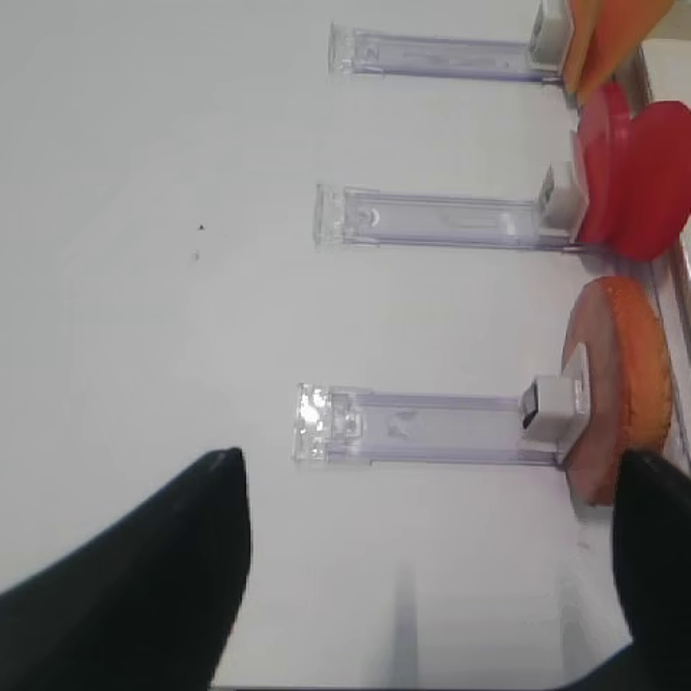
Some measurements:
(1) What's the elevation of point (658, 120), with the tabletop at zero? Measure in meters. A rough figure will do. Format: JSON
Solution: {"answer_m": 0.07}
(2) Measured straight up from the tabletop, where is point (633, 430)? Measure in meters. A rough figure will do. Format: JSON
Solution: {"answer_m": 0.08}
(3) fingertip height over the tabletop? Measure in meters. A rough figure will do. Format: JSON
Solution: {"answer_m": 0.20}
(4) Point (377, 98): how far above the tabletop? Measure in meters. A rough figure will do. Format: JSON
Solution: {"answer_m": 0.00}
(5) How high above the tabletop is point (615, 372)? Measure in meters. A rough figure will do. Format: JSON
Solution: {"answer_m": 0.09}
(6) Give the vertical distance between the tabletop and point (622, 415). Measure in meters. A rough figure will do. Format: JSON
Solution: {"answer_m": 0.08}
